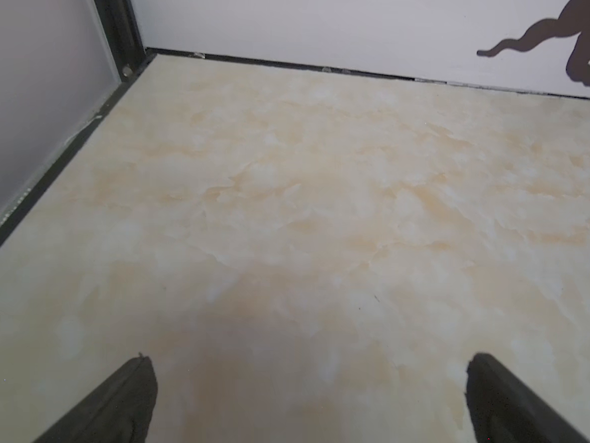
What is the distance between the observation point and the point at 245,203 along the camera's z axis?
10.96 inches

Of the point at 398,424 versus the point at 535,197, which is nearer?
the point at 398,424

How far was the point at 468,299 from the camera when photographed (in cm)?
23.4

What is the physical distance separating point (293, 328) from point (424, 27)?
1.259 feet

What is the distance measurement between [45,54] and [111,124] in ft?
0.271

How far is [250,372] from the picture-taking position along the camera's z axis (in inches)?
7.95

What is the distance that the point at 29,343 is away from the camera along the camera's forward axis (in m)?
0.208

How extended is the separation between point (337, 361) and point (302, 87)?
0.293 metres

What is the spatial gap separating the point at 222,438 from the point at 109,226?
16.3 centimetres

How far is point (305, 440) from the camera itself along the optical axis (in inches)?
7.24

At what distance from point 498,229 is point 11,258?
1.189ft

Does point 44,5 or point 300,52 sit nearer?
point 44,5

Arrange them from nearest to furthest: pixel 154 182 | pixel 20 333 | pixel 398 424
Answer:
1. pixel 398 424
2. pixel 20 333
3. pixel 154 182

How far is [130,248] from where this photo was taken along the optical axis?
248 millimetres

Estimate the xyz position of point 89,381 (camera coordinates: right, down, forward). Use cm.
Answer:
(-11.2, 8.0, 19.7)

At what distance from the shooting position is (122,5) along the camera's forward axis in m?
0.391

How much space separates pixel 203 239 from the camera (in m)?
0.255

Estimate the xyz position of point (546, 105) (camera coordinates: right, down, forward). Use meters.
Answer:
(0.310, -0.134, 0.393)

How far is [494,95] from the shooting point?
40.3 centimetres

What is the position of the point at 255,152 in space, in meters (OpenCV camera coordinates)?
(-0.037, -0.063, 0.317)

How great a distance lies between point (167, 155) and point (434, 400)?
10.70 inches

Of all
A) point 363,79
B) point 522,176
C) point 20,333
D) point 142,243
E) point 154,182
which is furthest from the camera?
point 363,79

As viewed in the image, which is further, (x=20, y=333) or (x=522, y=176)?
(x=522, y=176)
